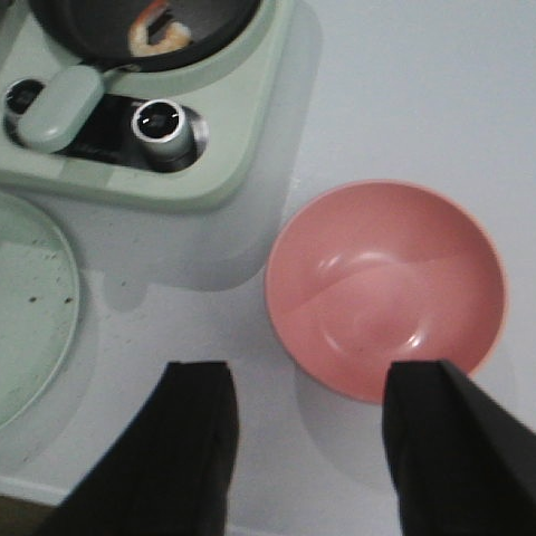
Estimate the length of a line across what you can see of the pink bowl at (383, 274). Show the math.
True size ~ 13.6 cm
Edge pixels: (273, 323), (493, 249)
Apparent size = sqrt((493 - 273)**2 + (323 - 249)**2) = 232 px
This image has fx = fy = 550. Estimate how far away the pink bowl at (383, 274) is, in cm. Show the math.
Distance from the camera = focal length * true size / apparent size = 550 * 13.6 / 232 = 32.2 cm
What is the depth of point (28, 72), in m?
0.37
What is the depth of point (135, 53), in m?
0.36
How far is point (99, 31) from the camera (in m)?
0.37
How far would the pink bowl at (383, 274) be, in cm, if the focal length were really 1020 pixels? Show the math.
Distance from the camera = focal length * true size / apparent size = 1020 * 13.6 / 232 = 59.8 cm
